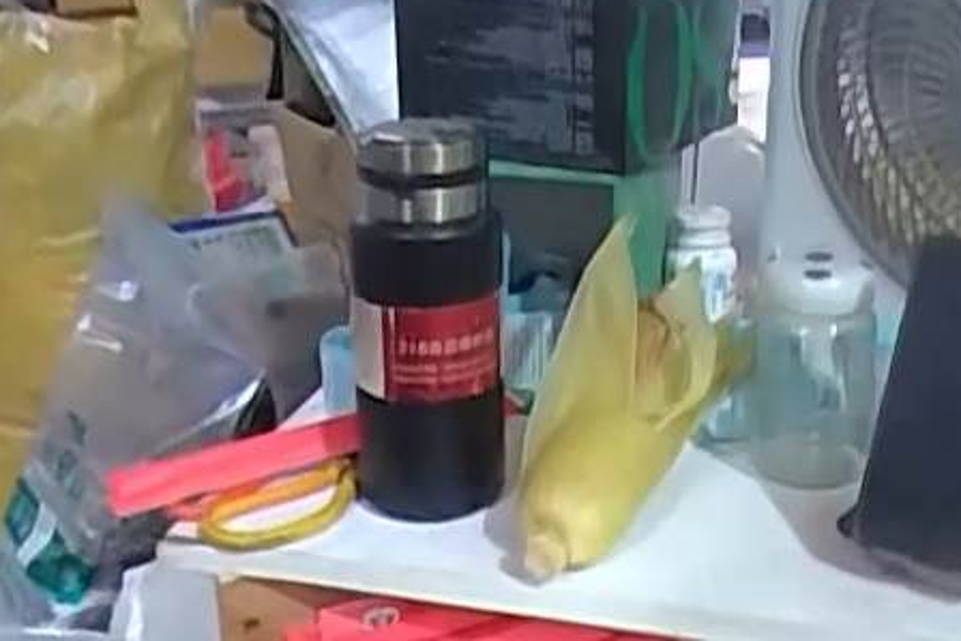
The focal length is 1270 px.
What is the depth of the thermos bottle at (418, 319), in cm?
70.1
